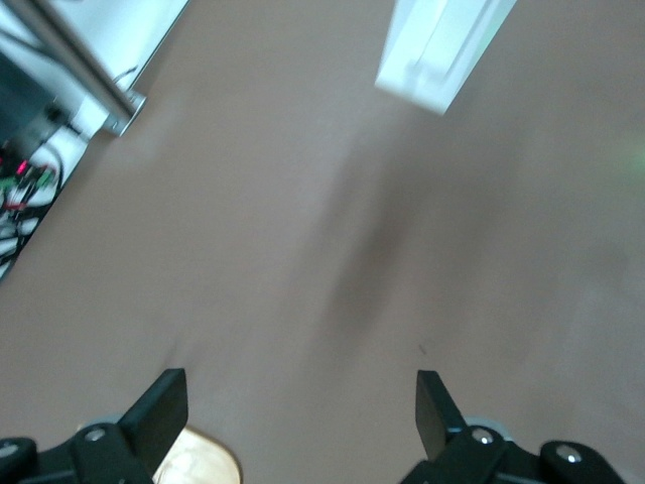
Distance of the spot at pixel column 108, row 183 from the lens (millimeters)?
Around 684 mm.

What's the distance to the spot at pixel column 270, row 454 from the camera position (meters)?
The spot at pixel column 270, row 454 sits about 0.63 m away.

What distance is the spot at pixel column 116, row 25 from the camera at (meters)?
0.73 m from the camera.

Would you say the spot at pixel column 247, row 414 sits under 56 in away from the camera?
yes

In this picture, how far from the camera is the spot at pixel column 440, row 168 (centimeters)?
Approximately 72 cm.

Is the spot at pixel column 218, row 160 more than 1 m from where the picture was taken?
no

